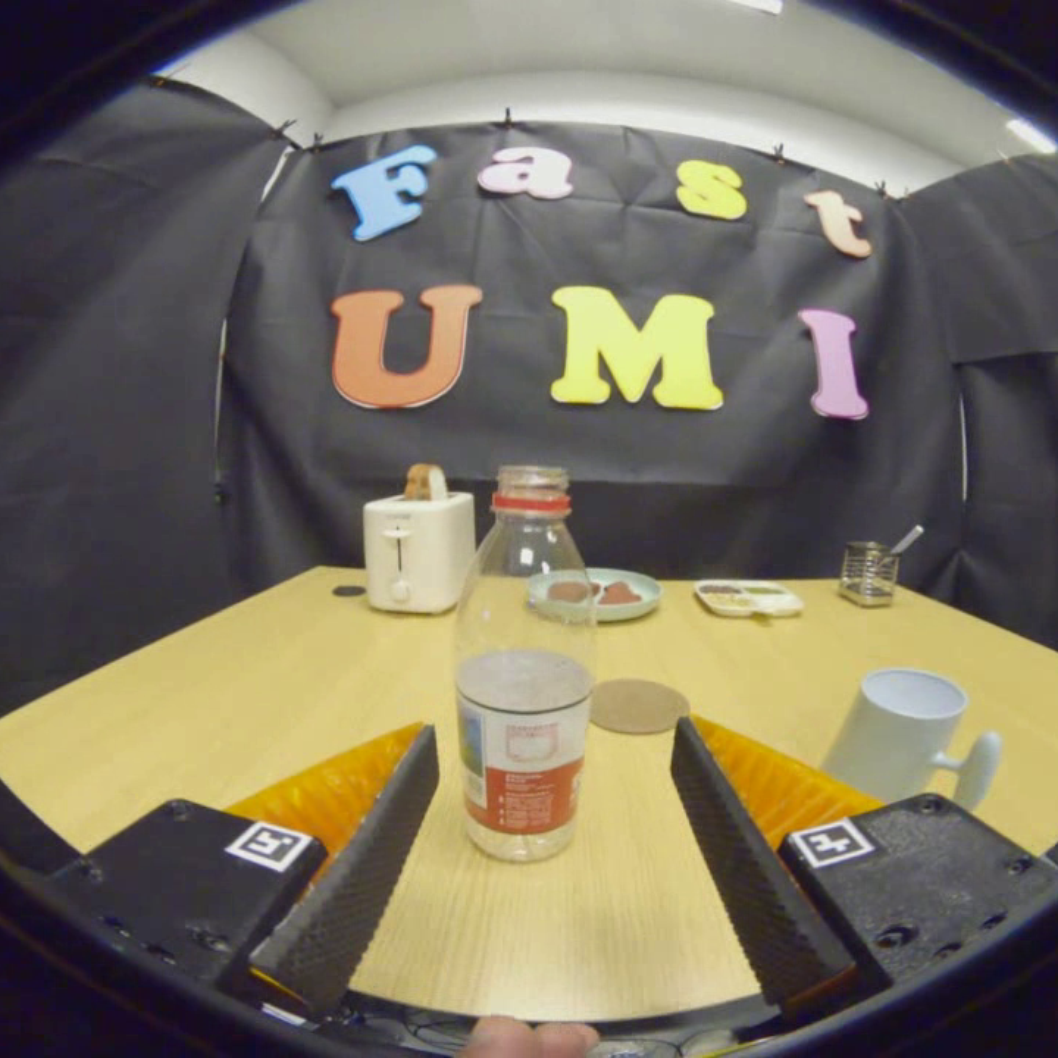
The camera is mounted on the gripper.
Horizontal move in the image needed to bring the cup to the bottle: left.
direction to move the round brown coaster near (638,707) to reach the cup, left or right: right
The move from the white toaster near (416,531) to the round brown coaster near (638,707) in camera left/right, up/down and forward/back is 25 cm to the right, 19 cm down and 19 cm back.
Toward the cup, the white toaster must move in the image in this vertical direction: down.
the round brown coaster near (638,707) is the destination; in depth from the camera, the cup goes farther
the round brown coaster near (638,707) is the destination; in depth from the camera, the bottle goes farther
